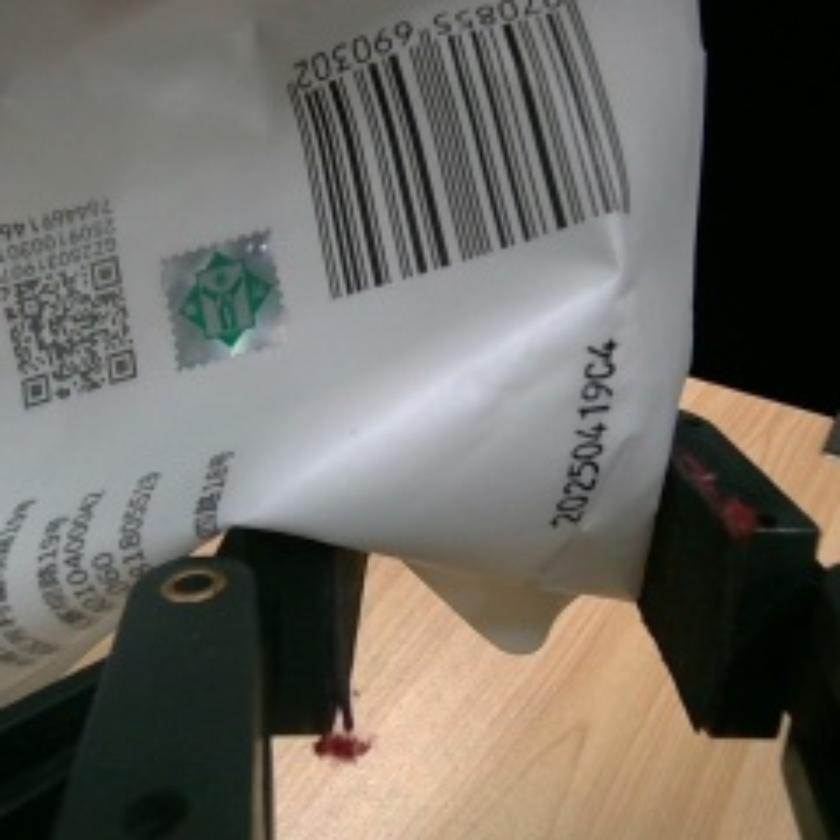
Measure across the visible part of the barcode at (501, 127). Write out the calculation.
Real size ≈ 2.9 cm
Endpoints: (314, 183), (603, 98)
Size in pixels = sqrt((603 - 314)^2 + (183 - 98)^2) = 301 px
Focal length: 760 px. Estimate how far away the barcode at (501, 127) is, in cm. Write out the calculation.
Distance = focal length * real size / size in pixels = 760 * 2.9 / 301 = 7.3 cm
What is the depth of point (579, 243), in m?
0.07
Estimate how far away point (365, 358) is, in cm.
7.6
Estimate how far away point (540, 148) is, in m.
0.07
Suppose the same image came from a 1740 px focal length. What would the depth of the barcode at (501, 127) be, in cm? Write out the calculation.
Distance = focal length * real size / size in pixels = 1740 * 2.9 / 301 = 16.8 cm
